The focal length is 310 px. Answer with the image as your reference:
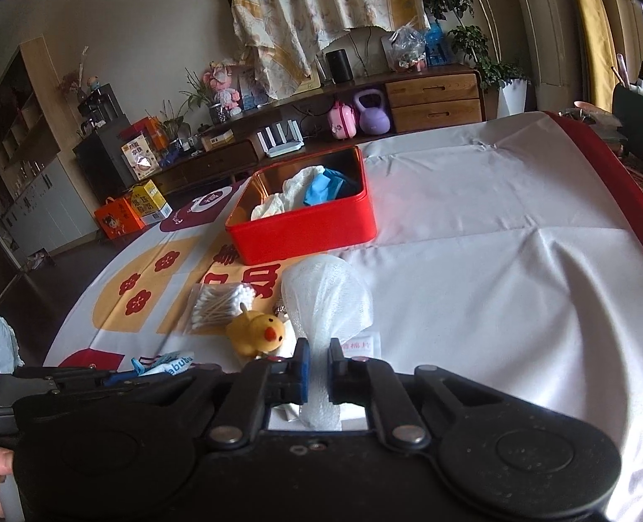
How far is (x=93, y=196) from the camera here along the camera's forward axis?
2253mm

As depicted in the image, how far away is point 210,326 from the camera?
0.32 meters

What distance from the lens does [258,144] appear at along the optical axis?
5.755 feet

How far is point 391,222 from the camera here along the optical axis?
374 mm

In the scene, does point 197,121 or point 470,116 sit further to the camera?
point 197,121

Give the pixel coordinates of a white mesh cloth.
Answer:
[325,297]

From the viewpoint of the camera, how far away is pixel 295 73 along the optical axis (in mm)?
1594

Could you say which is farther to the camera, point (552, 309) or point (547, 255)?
point (547, 255)

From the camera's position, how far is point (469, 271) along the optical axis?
272 millimetres

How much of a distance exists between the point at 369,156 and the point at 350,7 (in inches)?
54.87

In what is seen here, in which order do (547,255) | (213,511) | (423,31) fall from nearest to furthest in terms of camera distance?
(213,511)
(547,255)
(423,31)

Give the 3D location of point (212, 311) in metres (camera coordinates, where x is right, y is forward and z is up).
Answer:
(-0.117, 0.315, -0.053)

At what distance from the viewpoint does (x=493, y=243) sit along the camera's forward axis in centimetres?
28.3

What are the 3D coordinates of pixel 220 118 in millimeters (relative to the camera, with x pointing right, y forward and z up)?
(-627, 1724, 898)

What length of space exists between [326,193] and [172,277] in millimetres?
261

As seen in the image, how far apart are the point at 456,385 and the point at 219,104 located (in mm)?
2015

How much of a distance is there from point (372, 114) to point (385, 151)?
1.12 metres

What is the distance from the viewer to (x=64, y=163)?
1969 millimetres
